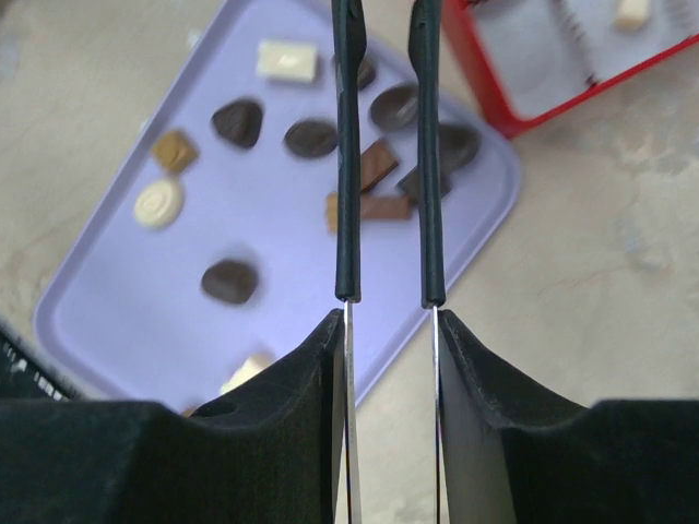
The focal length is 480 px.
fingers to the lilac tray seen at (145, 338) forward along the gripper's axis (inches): 3.6
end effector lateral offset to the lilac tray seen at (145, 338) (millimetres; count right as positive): -178
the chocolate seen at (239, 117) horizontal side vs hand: left
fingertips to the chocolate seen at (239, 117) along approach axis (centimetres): 18.0
